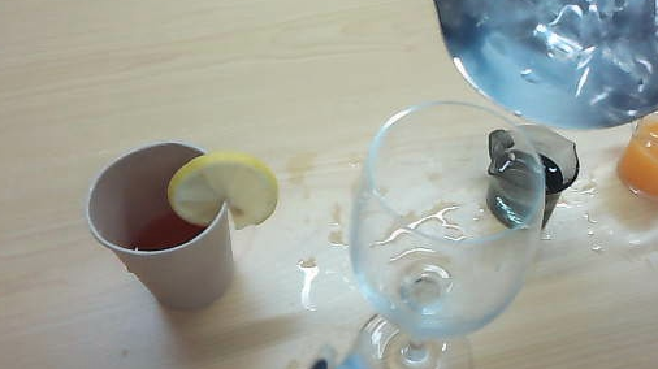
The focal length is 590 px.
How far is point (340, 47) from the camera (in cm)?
54.9
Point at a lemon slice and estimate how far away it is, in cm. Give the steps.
Location: (219, 178)
Edge pixels: (168, 190), (277, 190)
Apparent size = 277 − 168 = 109 px
Physical size ≈ 5.8 cm
Distance = focal length × physical size ÷ apparent size = 590 × 5.8 ÷ 109 = 31.4 cm
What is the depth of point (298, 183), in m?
0.449
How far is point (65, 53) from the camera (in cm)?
52.7
